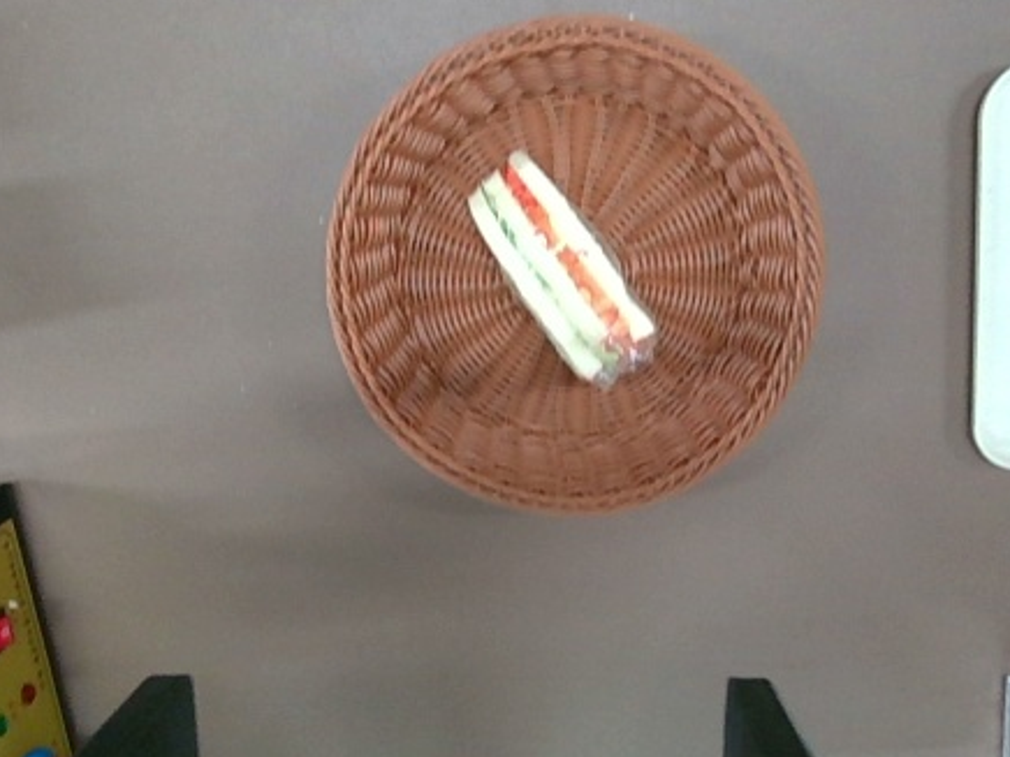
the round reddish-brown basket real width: 29.1 cm
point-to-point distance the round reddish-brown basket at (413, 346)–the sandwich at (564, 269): 13.6 cm
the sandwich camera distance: 49.0 cm
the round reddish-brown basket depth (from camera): 58.1 cm
